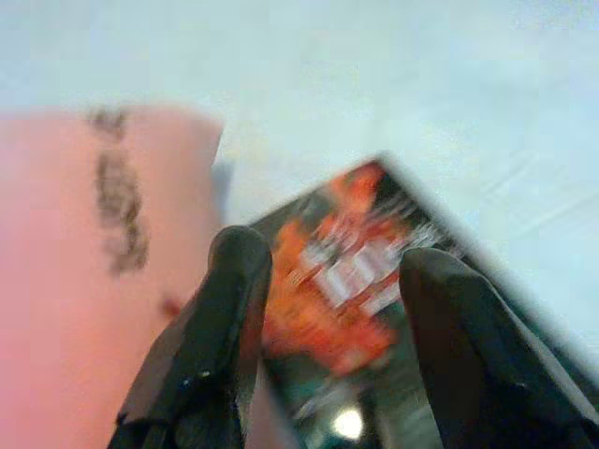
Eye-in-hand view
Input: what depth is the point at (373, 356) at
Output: Maybe 7.6 inches.
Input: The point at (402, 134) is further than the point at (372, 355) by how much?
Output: By about 4.4 inches.
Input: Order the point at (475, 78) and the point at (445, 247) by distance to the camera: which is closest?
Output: The closer one is the point at (445, 247).
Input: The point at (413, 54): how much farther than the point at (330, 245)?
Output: The gap is 5.3 inches.
